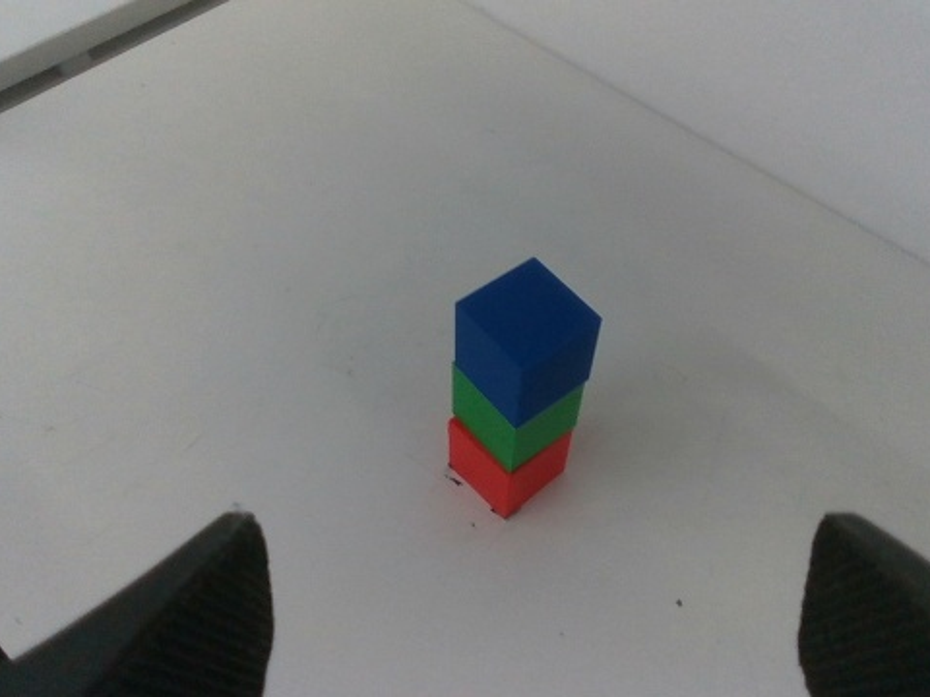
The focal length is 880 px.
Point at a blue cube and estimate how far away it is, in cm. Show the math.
Position in the image: (526, 326)
Edges: (476, 383), (575, 293)
Size in pixels = sqrt((575 - 476)^2 + (383 - 293)^2) = 134 px
Actual size: about 6.5 cm
Depth = focal length * actual size / size in pixels = 880 * 6.5 / 134 = 42.7 cm
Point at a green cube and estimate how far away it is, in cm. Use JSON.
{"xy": [514, 444], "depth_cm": 44.0}
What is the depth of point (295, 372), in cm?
55.6
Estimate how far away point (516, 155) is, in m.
0.681
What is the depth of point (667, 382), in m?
0.568
